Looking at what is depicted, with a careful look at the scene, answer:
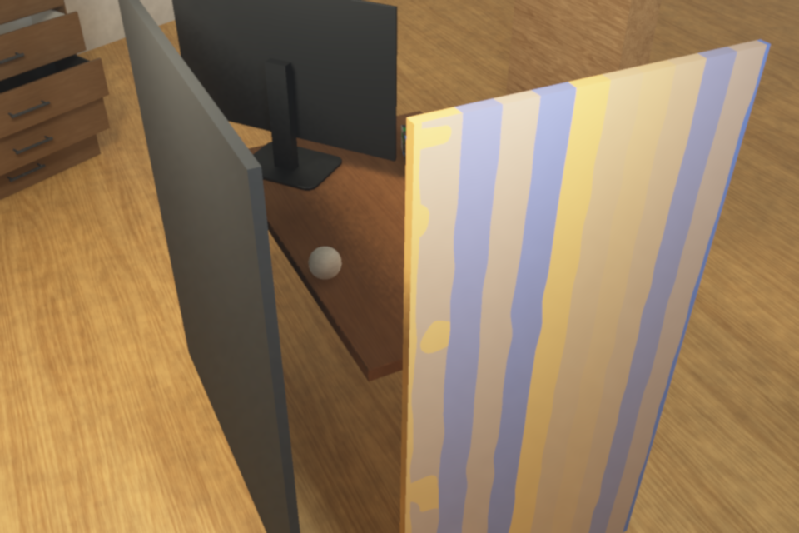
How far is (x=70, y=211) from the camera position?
2974 millimetres

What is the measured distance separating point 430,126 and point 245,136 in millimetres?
2599

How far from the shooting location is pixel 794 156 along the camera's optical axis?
3360 mm

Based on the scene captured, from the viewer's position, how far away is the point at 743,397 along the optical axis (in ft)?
7.373

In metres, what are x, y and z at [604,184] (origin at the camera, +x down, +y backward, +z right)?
(-0.121, -1.188, 0.303)

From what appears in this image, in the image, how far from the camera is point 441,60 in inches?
162.80

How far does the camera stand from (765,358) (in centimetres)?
237.5

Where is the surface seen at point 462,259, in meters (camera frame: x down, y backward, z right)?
(-0.010, -1.136, 0.089)

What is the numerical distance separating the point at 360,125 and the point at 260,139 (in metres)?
1.686

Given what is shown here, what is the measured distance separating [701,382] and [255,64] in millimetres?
1496

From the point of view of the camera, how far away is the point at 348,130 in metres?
1.862

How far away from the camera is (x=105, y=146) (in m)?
3.367

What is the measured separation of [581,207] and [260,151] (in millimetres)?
1074

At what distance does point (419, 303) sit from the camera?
1.145 meters

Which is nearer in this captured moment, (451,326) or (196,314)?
(451,326)

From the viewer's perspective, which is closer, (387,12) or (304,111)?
(387,12)

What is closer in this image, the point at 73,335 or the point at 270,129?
the point at 270,129
